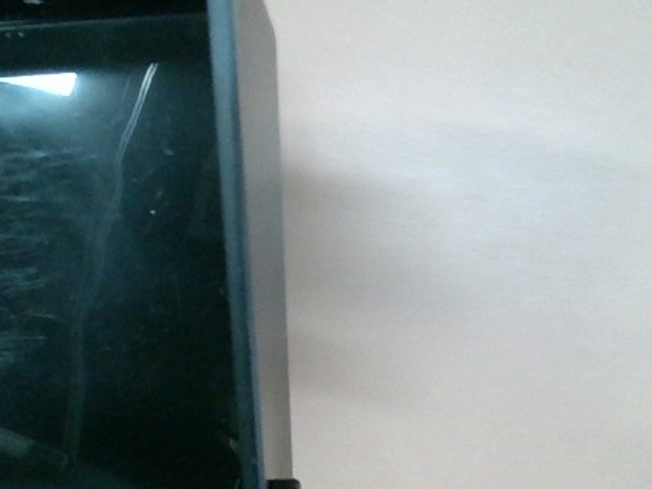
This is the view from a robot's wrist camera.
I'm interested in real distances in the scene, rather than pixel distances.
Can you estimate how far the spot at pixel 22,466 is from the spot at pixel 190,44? 0.178 metres
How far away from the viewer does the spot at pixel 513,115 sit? 0.300 metres
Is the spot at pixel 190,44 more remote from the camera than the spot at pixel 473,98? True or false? false
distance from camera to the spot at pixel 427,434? 0.315 metres
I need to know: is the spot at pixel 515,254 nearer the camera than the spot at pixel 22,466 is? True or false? false
